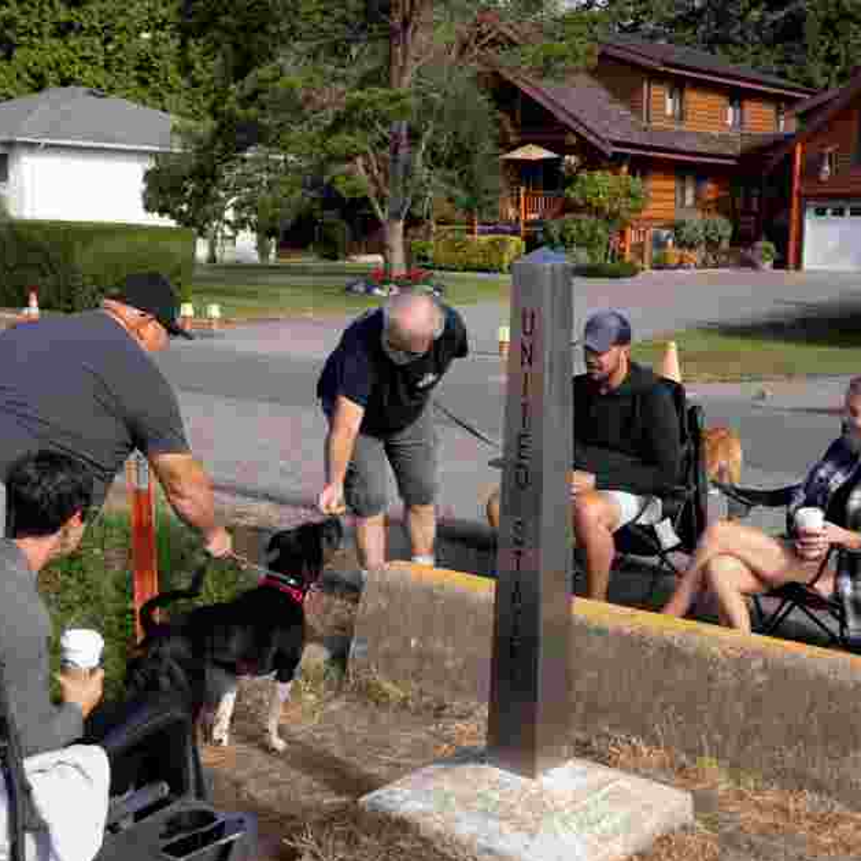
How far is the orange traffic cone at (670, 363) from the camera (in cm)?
726.6
